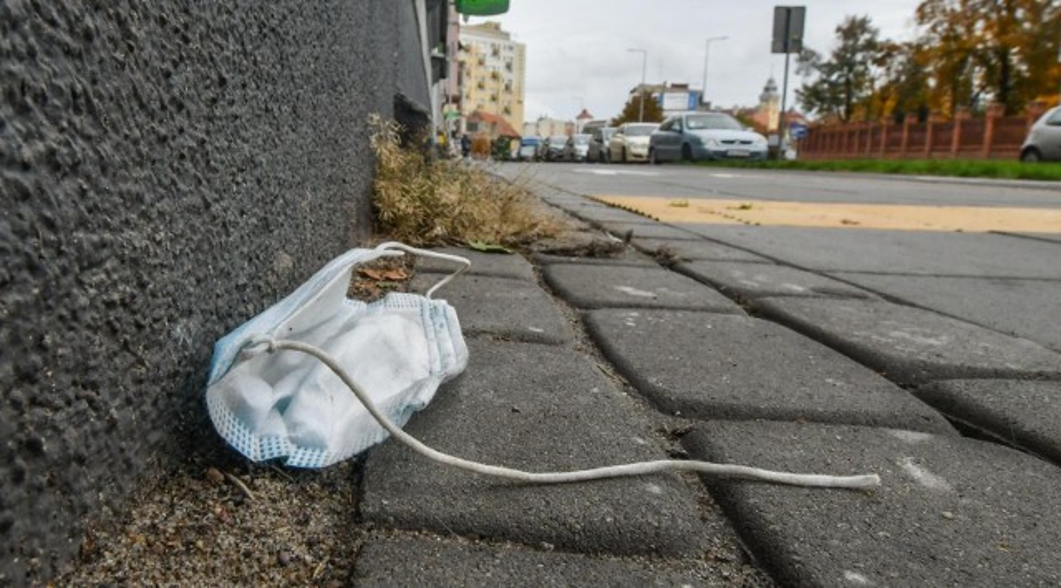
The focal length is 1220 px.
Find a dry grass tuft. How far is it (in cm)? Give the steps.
Pixel: (448, 199)
Endpoints: (377, 173), (551, 236)
Apparent size = sqrt((551 - 377)^2 + (236 - 173)^2) = 185 px
Actual size: about 22.0 cm
Depth = focal length * actual size / apparent size = 1220 * 22.0 / 185 = 145.1 cm
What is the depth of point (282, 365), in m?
0.745
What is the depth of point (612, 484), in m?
0.709
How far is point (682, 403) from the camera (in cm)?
81.6
